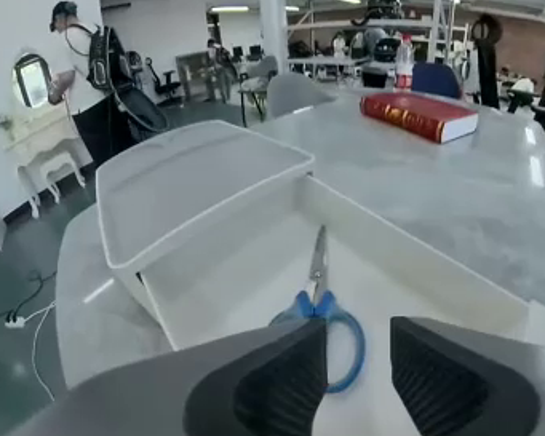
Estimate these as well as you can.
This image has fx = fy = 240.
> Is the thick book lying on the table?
Yes, it is.
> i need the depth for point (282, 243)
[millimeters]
255 mm
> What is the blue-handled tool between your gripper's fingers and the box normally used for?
Cutting things such as paper.
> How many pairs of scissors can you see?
One.
